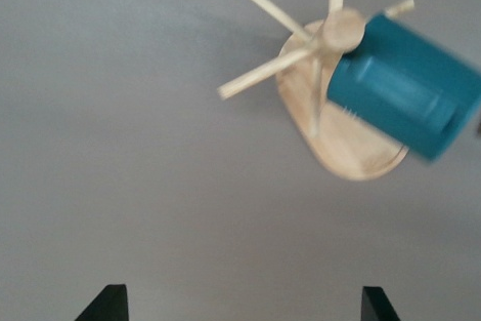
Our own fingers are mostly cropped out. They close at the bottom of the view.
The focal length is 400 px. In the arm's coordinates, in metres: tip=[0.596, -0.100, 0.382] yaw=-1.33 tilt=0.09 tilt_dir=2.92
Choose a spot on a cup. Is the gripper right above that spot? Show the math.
Cup: pixel (405, 98)
Going straight down, the gripper lands at: (273, 156)
Gap right in the image ≈ 0.097 m
Gap up in the image ≈ 0.082 m
Image right, in the arm's axes = (cos(yaw), sin(yaw)) = (cos(-1.33), sin(-1.33)) = (0.238, -0.971)
Image up, in the arm's axes = (-sin(yaw), cos(yaw)) = (0.971, 0.238)
Move = gap right × image right + gap up × image up = 0.097 × (0.238, -0.971) + 0.082 × (0.971, 0.238) = (0.103, -0.075) m
Target = tip + move = (0.596, -0.100) + (0.103, -0.075) = (0.699, -0.175) m
Distance to move = √(0.103² + (-0.075)²) = 0.127 m
Lined up (within 0.02 m)? 0.127 ≥ 0.02, so no
